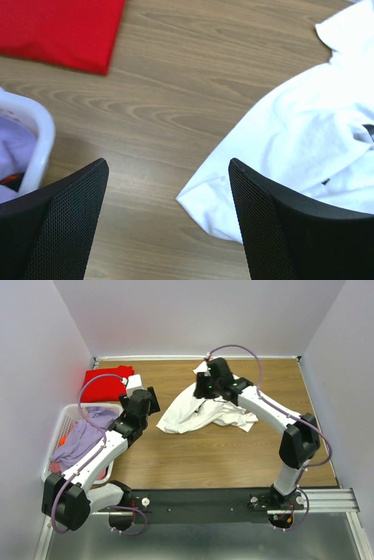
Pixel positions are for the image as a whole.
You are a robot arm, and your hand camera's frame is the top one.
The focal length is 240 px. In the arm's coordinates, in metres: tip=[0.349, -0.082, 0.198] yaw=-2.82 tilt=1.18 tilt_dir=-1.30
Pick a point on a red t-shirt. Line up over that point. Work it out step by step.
Red t-shirt: pixel (51, 20)
Going straight down, the gripper lands at: (155, 189)
Error right in the picture ≈ -0.156 m
Error up in the picture ≈ 0.232 m
Picture right, in the arm's axes = (cos(yaw), sin(yaw)) = (cos(-2.82), sin(-2.82)) = (-0.949, -0.316)
Picture up, in the arm's axes = (-sin(yaw), cos(yaw)) = (0.316, -0.949)
Move = error right · picture right + error up · picture up = -0.156 · (-0.949, -0.316) + 0.232 · (0.316, -0.949) = (0.221, -0.171) m
Goal = tip + move = (0.349, -0.082) + (0.221, -0.171) = (0.570, -0.253) m
Length of the move = √(0.221² + (-0.171)²) = 0.279 m
Lined up already (within 0.02 m)? 0.279 ≥ 0.02, so no
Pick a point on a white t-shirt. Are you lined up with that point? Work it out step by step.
White t-shirt: pixel (299, 144)
Going straight down, the gripper lands at: (155, 189)
Error right in the picture ≈ 0.213 m
Error up in the picture ≈ 0.067 m
Picture right, in the arm's axes = (cos(yaw), sin(yaw)) = (cos(-2.82), sin(-2.82)) = (-0.949, -0.316)
Picture up, in the arm's axes = (-sin(yaw), cos(yaw)) = (0.316, -0.949)
Move = error right · picture right + error up · picture up = 0.213 · (-0.949, -0.316) + 0.067 · (0.316, -0.949) = (-0.181, -0.131) m
Goal = tip + move = (0.349, -0.082) + (-0.181, -0.131) = (0.168, -0.213) m
Length of the move = √((-0.181)² + (-0.131)²) = 0.223 m
Lined up (within 0.02 m)? 0.223 ≥ 0.02, so no
